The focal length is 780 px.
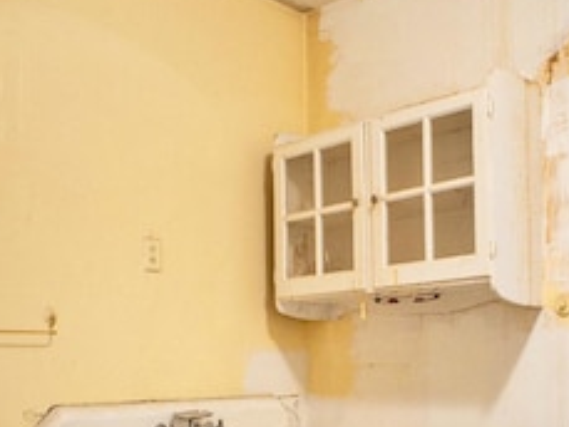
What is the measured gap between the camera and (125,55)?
2.97 m

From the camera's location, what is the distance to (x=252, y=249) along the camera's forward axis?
10.5 ft

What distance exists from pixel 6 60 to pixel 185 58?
654 millimetres

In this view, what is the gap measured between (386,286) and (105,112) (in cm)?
111

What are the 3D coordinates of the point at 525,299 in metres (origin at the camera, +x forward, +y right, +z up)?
(2.47, 0.79, -0.28)

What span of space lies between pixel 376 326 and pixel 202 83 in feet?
3.70

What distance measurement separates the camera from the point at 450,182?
253cm

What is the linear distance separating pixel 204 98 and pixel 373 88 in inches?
25.6

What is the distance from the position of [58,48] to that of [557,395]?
1.98m

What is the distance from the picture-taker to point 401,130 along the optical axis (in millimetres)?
2763

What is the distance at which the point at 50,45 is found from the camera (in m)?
2.81

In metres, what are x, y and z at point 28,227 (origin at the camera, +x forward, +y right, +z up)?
(2.66, -0.77, -0.06)

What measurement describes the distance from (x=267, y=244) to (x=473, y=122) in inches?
42.8

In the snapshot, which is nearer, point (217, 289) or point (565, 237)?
point (565, 237)

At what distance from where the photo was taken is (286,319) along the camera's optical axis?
327 cm

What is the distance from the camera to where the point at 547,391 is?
2472 millimetres

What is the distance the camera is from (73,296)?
2.71 meters

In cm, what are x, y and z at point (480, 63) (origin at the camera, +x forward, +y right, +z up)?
(286, 72, 54)

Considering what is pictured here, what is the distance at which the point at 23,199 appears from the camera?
267 centimetres
